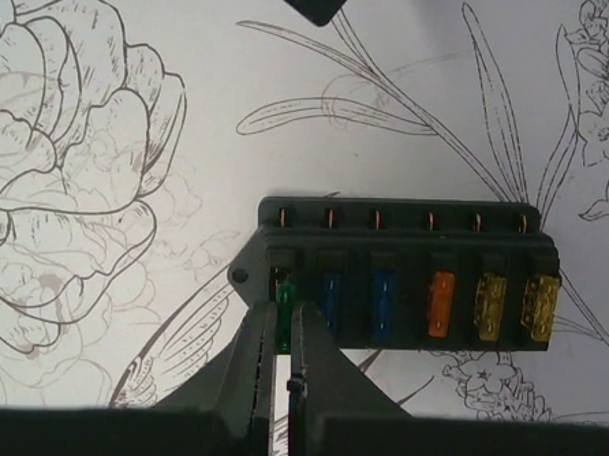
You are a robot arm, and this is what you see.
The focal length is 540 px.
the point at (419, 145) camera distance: 184 millimetres
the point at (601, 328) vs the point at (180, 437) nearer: the point at (180, 437)
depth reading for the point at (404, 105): 181 millimetres
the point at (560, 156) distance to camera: 185 millimetres
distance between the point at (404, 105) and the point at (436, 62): 17 millimetres
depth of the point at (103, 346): 195 millimetres
